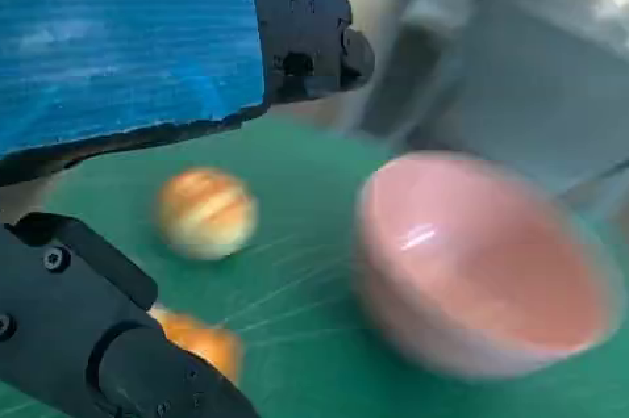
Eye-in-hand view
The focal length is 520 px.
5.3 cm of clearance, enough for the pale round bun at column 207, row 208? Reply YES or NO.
NO
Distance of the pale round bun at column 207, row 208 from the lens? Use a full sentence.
The estimated depth of the pale round bun at column 207, row 208 from the camera is 39.4 cm.
